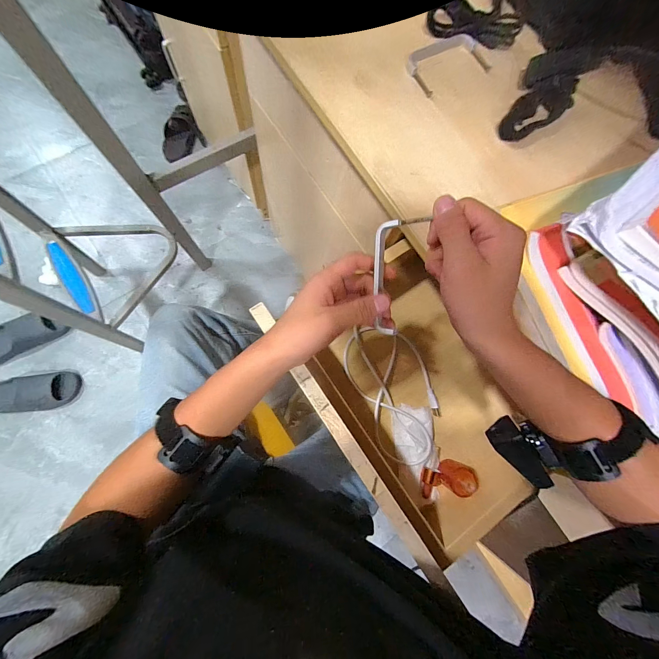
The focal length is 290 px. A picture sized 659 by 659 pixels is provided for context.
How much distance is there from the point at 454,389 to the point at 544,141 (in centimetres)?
34.2

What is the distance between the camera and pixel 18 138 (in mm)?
1049

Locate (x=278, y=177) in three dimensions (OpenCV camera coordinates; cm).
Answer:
(-11.7, -34.8, 66.1)

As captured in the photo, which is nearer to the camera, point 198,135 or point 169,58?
point 169,58

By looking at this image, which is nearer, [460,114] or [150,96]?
[460,114]

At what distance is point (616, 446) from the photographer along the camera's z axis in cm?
22.7

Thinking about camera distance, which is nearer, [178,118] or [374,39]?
[374,39]

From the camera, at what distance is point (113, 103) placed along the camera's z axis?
3.536 feet

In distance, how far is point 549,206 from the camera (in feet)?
1.015

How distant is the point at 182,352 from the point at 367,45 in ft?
1.759

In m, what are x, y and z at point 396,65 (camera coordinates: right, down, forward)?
(0.082, -0.325, 0.355)

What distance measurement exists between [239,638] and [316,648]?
0.049 meters

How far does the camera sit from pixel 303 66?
34.0 cm

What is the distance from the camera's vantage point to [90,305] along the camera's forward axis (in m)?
0.755

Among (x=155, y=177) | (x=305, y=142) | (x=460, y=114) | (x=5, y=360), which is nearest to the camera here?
(x=460, y=114)

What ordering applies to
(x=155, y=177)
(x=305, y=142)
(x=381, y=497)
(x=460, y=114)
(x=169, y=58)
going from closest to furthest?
(x=381, y=497) < (x=460, y=114) < (x=305, y=142) < (x=155, y=177) < (x=169, y=58)

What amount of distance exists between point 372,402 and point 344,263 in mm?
234

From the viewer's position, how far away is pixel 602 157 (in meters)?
0.366

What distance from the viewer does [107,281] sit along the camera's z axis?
98.1 centimetres

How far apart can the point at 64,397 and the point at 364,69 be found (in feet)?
3.733

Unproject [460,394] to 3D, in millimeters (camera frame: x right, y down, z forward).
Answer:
(201, 99, 443)

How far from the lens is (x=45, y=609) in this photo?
0.554 ft

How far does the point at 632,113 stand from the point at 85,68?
1649 mm
